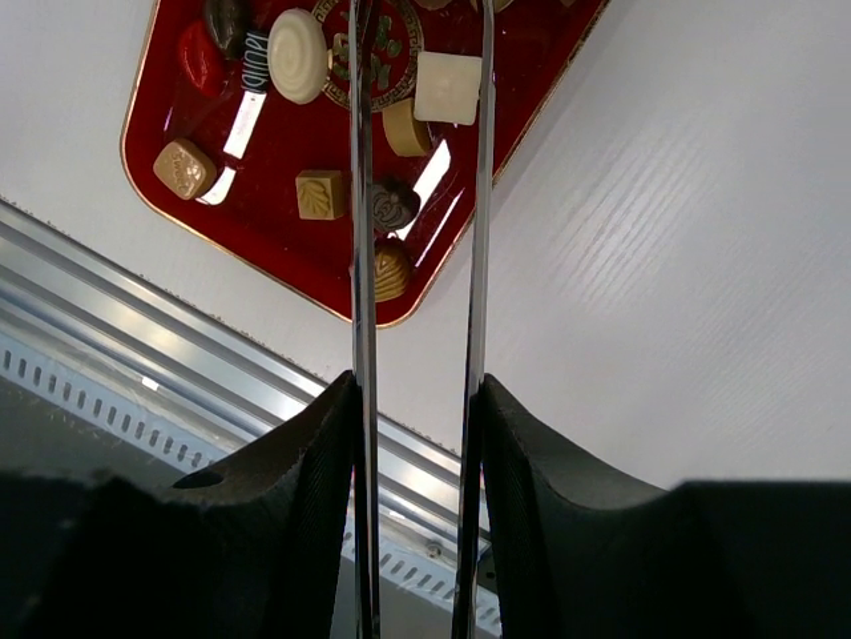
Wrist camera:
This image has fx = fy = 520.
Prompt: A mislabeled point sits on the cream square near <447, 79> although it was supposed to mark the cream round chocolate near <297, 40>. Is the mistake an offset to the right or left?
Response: right

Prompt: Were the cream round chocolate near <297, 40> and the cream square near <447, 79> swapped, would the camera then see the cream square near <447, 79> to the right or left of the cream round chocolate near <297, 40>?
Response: left

